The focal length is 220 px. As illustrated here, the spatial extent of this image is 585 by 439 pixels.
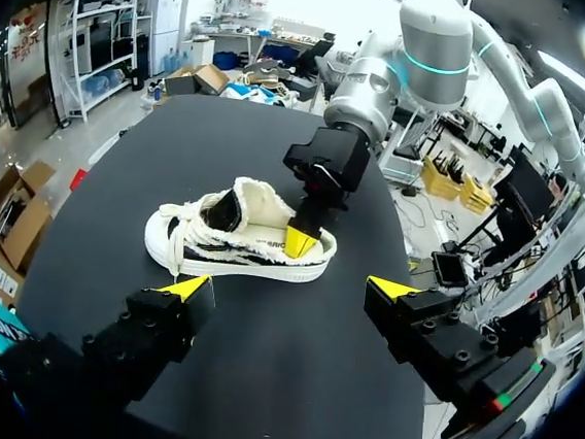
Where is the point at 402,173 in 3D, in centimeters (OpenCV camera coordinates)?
(97.2, -39.0, 172.3)

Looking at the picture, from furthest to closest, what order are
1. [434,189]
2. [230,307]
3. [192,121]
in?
[434,189] > [192,121] > [230,307]

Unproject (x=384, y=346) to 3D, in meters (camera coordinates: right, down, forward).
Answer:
(0.131, 0.185, 0.254)

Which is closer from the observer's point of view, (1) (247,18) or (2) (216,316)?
(2) (216,316)

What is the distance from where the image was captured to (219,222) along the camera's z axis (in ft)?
0.764

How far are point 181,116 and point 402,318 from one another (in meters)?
0.647

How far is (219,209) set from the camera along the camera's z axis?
0.235 metres

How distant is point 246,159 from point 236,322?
12.69 inches

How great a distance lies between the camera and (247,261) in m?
0.261

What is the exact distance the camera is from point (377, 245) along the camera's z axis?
368 millimetres

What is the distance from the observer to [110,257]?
0.241 metres

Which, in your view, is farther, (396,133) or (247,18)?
(247,18)

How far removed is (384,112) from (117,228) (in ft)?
1.450

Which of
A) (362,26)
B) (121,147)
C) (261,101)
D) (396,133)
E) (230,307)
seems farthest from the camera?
(362,26)

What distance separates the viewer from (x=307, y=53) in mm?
2778

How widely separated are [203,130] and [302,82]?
1.142m

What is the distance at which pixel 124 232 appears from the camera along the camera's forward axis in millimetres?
271

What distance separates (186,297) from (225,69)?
4.432m

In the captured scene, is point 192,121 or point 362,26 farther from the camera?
point 362,26

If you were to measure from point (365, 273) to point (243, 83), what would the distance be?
1321mm

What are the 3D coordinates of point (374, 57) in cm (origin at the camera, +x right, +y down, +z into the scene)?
(12.8, -24.6, 24.8)

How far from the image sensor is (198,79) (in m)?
1.042

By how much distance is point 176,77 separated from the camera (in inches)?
39.32
